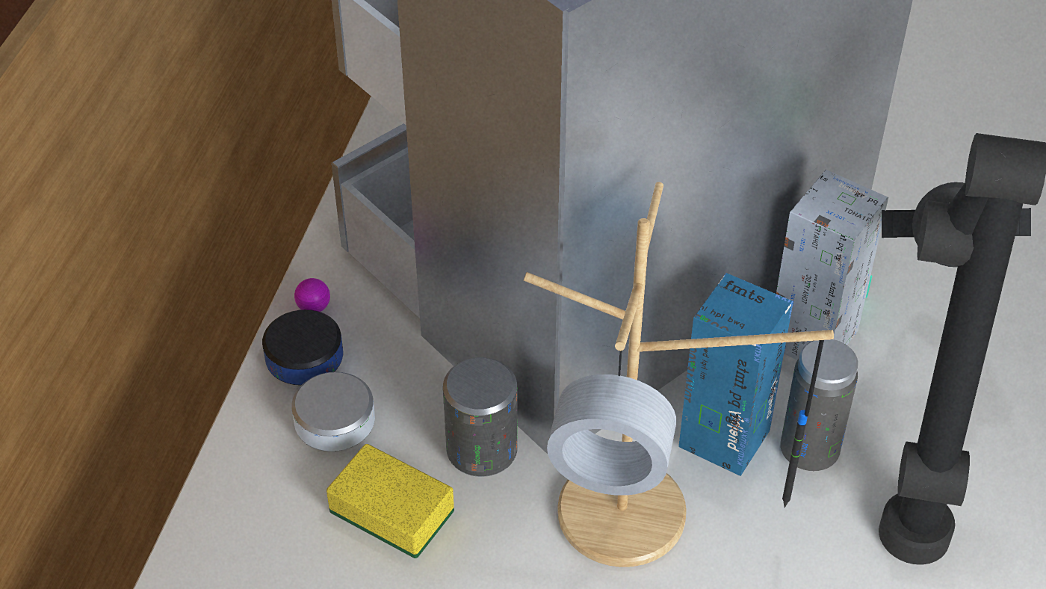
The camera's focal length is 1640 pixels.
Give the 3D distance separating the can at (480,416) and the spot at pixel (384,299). ~0.29 m.
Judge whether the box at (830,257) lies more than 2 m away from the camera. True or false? False.
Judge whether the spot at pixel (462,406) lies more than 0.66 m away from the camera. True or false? True.
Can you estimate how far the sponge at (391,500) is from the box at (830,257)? ~0.50 m.
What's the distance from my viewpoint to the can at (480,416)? ~1.60 m.
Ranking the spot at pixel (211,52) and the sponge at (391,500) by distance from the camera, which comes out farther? The spot at pixel (211,52).
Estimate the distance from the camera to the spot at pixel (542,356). ~1.60 m.
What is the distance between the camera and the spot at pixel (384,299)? ~1.85 m.
